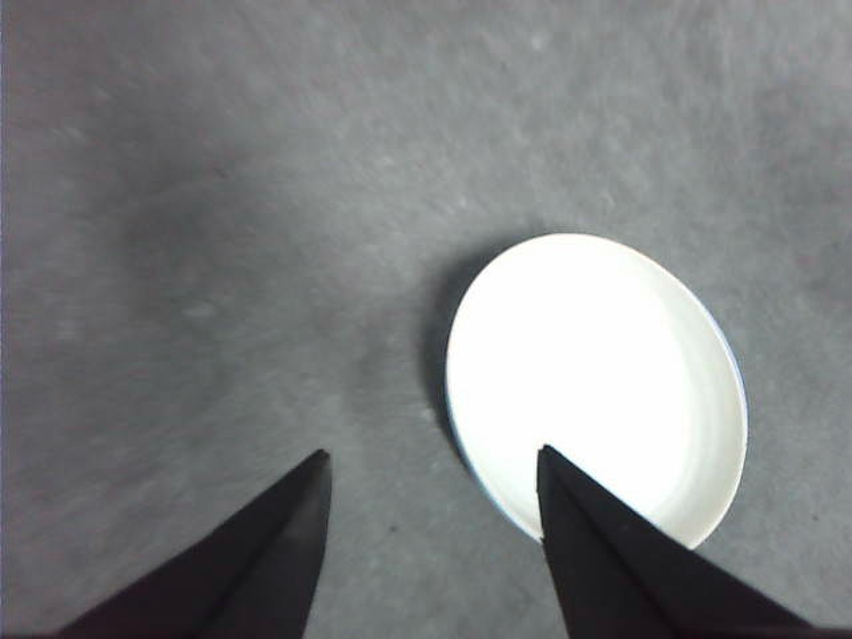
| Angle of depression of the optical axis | 68° |
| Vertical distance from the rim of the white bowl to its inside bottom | 2.5 cm |
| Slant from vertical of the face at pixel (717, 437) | 47° |
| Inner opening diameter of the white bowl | 18.5 cm |
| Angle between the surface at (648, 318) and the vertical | 68° |
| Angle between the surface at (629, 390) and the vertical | 89° |
